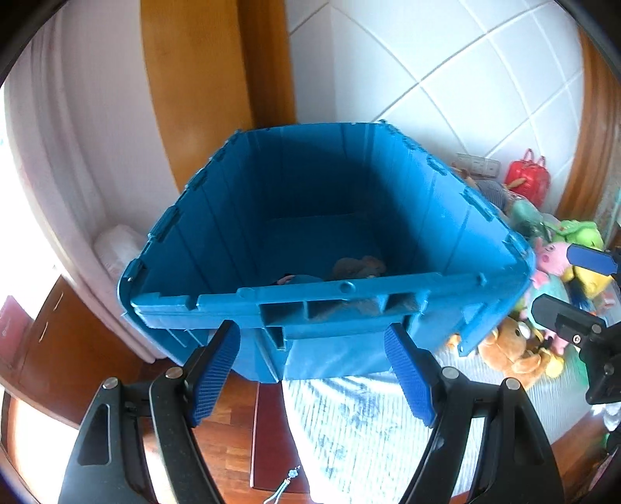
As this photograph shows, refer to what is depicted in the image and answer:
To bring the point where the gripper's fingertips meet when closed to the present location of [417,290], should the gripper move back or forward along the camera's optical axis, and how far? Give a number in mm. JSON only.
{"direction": "forward", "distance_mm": 35}

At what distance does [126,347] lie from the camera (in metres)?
1.00

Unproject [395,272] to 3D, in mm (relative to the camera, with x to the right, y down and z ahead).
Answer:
(196, 24, 527)

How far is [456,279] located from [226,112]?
0.67 m

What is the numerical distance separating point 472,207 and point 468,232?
0.109 feet

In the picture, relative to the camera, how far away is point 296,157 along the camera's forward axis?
63.0cm

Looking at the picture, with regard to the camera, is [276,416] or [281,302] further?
[276,416]

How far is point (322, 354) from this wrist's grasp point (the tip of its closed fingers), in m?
0.17

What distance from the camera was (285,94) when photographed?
0.55 m

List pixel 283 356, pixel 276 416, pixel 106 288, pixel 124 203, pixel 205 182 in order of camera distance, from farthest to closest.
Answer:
pixel 124 203, pixel 106 288, pixel 276 416, pixel 205 182, pixel 283 356

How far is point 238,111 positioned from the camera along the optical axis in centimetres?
53.8

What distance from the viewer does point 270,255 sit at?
63.7 centimetres

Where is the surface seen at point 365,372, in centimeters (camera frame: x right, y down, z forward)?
(9.6, 19.4, 38.1)

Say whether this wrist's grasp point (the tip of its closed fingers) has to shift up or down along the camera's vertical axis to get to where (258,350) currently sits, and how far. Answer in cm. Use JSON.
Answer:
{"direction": "down", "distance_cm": 6.7}

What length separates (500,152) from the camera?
0.70 meters

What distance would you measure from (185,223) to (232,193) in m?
0.20

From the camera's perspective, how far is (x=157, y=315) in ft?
0.56

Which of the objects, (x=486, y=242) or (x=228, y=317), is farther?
(x=486, y=242)

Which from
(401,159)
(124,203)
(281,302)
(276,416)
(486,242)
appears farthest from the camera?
(124,203)

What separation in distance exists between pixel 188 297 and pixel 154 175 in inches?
36.70

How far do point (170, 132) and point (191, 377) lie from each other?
0.76 meters

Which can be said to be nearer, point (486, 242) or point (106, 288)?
point (486, 242)

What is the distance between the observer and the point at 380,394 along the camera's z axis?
14.29 inches

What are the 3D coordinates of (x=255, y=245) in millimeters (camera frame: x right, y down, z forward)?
(-137, -40, 581)

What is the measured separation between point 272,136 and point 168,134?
0.34 meters

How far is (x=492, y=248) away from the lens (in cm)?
21.3

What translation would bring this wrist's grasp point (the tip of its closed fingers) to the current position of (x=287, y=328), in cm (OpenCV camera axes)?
(-1.8, 1.9, 5.7)
